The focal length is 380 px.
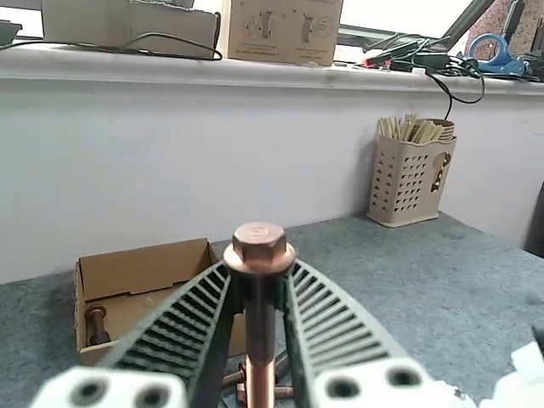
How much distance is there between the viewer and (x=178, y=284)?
483 millimetres

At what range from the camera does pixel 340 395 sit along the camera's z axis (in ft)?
0.243

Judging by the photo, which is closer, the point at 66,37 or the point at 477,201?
the point at 66,37

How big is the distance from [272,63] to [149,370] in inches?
20.84

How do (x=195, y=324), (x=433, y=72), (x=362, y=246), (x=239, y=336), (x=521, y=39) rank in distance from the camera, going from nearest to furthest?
(x=195, y=324) < (x=239, y=336) < (x=362, y=246) < (x=433, y=72) < (x=521, y=39)

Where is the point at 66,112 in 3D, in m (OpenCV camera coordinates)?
(-0.231, -0.102, 0.435)

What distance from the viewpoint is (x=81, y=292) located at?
0.413 meters

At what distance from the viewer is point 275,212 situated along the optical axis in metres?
0.642

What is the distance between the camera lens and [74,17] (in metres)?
0.390

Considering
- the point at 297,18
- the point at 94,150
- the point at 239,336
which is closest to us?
the point at 239,336

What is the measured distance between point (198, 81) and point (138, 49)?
0.247 ft

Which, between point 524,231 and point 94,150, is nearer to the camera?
point 94,150

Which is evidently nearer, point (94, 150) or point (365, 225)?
point (94, 150)

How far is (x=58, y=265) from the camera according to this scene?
0.491 meters

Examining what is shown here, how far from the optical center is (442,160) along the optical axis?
69.6 cm

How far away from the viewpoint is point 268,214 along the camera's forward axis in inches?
24.99

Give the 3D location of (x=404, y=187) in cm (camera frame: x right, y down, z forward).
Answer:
(23.4, -2.7, 67.5)

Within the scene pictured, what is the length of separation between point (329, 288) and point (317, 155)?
0.549 metres

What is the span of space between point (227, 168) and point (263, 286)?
458 mm

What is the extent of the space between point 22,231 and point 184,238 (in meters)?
0.203

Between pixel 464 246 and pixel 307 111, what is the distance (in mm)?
354

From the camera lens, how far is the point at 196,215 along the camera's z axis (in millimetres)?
567

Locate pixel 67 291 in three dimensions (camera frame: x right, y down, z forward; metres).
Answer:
(-0.244, 0.106, 0.462)
